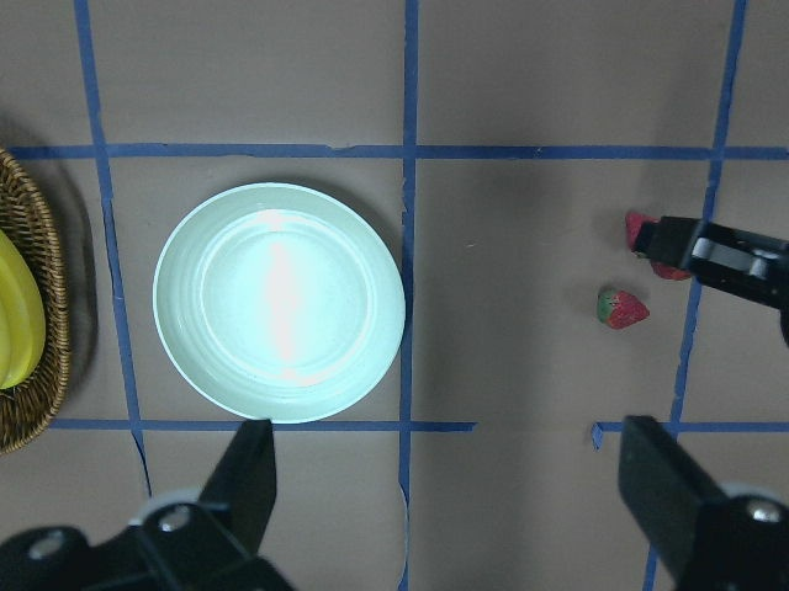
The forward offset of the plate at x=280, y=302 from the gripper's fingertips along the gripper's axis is 308 millimetres.
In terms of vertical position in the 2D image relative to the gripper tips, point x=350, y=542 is further down.
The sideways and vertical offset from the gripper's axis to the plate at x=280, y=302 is 119 millimetres left and 33 millimetres down.
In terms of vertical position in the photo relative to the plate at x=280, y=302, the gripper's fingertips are further down.
